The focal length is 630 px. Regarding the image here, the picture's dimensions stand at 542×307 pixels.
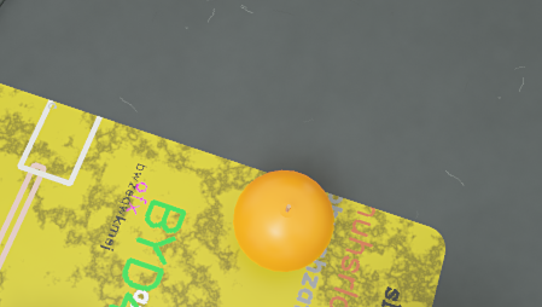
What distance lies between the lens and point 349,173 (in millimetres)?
466

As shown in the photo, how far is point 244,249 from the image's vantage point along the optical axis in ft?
1.33

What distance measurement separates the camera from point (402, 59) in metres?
0.50

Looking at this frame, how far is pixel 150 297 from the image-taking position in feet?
1.41

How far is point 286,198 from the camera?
0.39 metres
